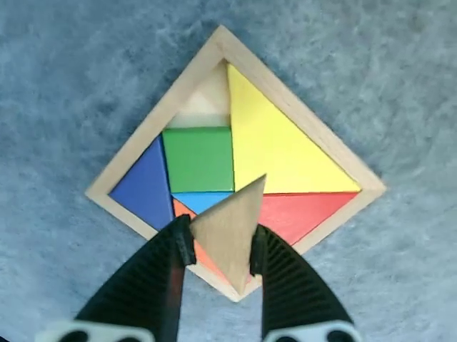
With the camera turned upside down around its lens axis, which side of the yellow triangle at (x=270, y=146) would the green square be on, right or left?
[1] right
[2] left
[1]
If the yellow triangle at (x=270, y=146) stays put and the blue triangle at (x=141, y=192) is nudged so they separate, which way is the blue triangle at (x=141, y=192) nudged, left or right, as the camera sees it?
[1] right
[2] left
[2]
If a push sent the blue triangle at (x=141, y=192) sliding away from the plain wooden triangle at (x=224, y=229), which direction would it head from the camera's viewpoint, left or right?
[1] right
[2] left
[2]
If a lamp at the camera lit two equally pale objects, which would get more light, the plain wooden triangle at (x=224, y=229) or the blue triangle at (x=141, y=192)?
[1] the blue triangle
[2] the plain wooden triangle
[2]
